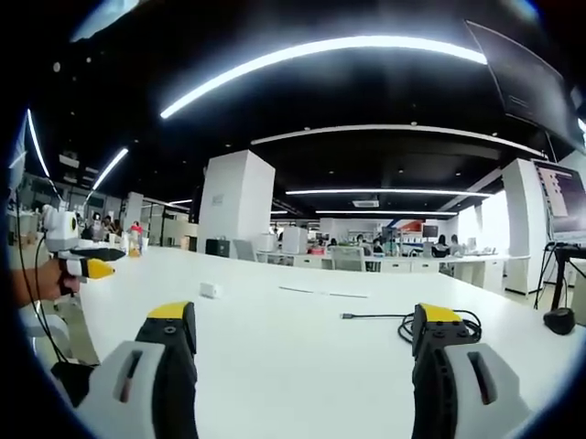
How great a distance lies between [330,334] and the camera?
28.8 cm

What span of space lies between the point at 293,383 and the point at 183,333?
14.9cm

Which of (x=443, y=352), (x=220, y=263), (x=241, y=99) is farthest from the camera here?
(x=241, y=99)

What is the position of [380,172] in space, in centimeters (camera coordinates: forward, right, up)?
(403.9, 171.9, 115.0)

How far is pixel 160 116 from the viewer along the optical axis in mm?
2025

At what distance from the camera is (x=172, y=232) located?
197.38 inches

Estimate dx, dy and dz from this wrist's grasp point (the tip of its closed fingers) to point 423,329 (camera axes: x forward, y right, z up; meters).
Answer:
(-0.055, 0.049, 0.002)

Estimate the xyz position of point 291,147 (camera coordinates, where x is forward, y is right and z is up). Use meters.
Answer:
(3.414, -0.238, 1.410)

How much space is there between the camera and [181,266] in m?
0.786

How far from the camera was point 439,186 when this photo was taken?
4.134 meters

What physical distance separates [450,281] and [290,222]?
491.9cm

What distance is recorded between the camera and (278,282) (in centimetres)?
72.9

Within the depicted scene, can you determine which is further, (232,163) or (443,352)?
(232,163)

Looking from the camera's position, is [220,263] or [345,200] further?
[345,200]

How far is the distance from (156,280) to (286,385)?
0.554 metres

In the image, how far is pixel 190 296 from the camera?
0.401 meters

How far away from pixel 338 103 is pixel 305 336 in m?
2.704

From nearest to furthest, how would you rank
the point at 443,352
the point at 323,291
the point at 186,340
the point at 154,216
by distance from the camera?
the point at 443,352, the point at 186,340, the point at 323,291, the point at 154,216

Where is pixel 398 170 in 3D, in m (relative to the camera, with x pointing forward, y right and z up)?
(3.833, 2.097, 1.172)

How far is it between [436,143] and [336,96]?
1989 mm

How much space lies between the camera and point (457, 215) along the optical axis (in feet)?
16.692

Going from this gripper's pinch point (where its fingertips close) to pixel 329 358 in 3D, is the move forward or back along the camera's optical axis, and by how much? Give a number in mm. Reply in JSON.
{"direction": "forward", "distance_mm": 83}

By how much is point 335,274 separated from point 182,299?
30.06 inches

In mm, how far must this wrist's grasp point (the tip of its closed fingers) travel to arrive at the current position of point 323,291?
520

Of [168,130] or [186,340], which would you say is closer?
[186,340]

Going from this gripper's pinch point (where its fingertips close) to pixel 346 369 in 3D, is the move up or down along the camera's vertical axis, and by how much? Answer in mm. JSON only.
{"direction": "down", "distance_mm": 123}

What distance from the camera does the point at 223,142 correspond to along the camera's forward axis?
3.137 metres
